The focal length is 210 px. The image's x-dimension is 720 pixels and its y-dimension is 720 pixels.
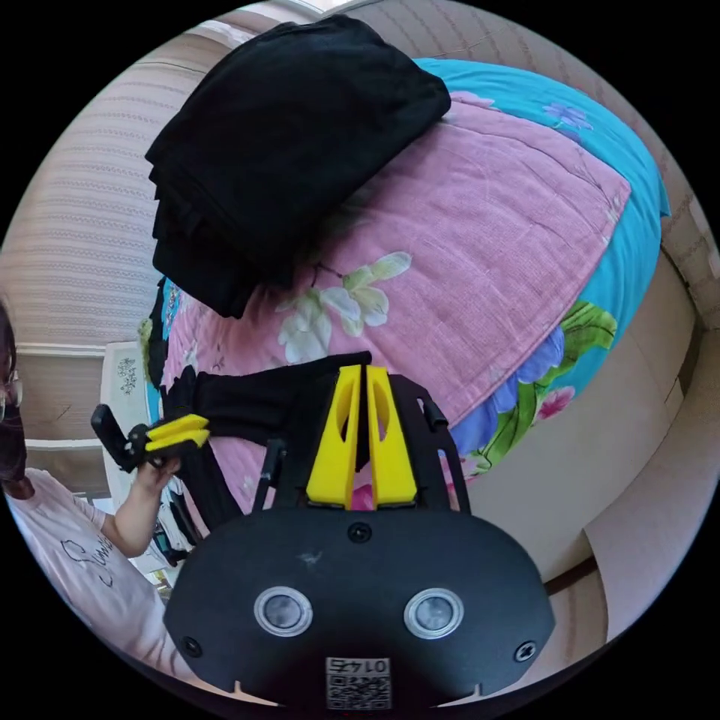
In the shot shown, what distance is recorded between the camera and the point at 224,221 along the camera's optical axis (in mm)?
143

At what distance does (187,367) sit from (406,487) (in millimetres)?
631

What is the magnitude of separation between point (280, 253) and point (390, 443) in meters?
0.212

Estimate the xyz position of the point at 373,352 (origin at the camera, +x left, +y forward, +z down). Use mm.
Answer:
(-11, 196, -13)

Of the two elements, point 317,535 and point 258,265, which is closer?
point 317,535

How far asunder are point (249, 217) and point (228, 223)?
2.1cm

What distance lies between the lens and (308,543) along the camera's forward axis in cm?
4.1

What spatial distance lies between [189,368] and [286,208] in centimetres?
50.8

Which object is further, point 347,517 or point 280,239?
point 280,239

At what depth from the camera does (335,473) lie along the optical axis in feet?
0.210

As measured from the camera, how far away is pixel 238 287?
202 mm

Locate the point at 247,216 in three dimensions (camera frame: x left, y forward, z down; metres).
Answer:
(0.104, 0.148, -0.138)

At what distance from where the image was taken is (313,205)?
0.164 meters

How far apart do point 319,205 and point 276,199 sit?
4.2 centimetres

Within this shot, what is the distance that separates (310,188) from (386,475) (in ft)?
0.728

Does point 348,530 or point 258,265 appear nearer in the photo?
point 348,530

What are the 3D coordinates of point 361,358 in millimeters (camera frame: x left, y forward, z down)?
(-1, 197, -8)

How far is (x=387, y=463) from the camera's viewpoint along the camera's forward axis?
6.8 centimetres

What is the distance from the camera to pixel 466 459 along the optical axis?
182 mm

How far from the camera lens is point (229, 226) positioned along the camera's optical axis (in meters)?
0.147

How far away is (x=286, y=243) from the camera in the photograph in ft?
0.616
